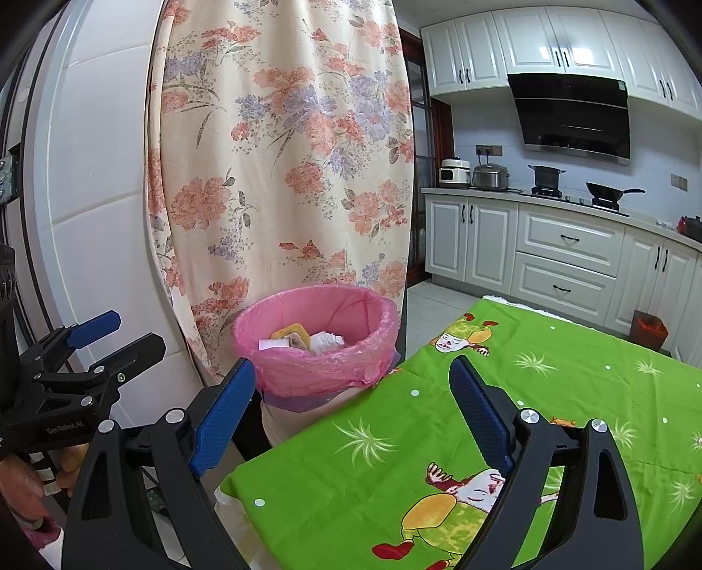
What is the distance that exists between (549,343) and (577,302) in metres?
1.38

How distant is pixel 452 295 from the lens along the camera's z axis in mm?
2015

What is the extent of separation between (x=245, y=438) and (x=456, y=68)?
100.77 inches

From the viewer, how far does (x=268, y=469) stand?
0.24 metres

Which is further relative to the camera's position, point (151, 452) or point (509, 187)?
point (509, 187)

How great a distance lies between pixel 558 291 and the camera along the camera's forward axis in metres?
1.35

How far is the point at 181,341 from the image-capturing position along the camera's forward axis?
17.21 inches

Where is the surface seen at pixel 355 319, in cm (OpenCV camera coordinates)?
(0.5, 5.4, 49.8)

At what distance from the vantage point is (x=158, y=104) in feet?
0.94

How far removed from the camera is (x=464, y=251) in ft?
6.12

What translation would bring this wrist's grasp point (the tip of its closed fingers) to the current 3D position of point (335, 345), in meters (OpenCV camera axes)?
(-0.032, 0.063, 0.346)

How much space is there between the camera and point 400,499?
0.20 metres

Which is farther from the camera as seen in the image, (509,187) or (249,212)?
(509,187)

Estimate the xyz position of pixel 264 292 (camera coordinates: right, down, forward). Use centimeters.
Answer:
(-18.9, 0.5, 56.1)

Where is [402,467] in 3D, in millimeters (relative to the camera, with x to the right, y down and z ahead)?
(51, 183, 232)

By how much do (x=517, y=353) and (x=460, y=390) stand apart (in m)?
0.35

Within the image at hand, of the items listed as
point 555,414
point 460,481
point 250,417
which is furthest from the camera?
point 250,417

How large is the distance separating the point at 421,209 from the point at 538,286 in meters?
1.16

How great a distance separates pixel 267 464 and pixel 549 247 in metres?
1.77

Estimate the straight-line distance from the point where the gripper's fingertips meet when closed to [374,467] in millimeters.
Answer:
184

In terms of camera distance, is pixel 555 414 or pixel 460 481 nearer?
pixel 460 481

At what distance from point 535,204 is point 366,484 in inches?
68.29

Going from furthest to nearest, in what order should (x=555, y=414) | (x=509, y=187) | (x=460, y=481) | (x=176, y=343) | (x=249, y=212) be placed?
(x=509, y=187)
(x=249, y=212)
(x=176, y=343)
(x=555, y=414)
(x=460, y=481)

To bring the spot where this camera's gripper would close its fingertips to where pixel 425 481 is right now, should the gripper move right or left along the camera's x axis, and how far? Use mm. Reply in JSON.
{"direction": "right", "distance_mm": 71}

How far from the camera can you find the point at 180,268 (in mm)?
415

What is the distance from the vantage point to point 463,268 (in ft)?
6.29

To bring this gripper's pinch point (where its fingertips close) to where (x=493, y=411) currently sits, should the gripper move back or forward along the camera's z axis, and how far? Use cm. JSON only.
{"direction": "back", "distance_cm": 5.3}
